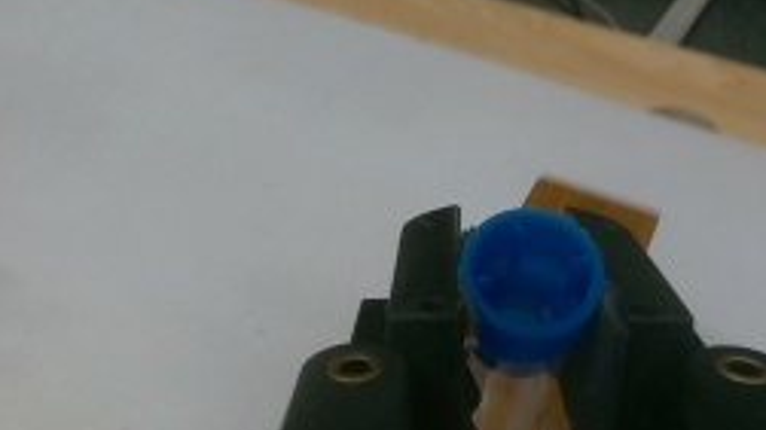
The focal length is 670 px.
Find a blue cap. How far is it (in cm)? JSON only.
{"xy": [532, 279], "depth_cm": 8.9}
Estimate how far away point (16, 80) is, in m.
0.37
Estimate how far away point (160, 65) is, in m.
0.38
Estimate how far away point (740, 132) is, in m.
0.36
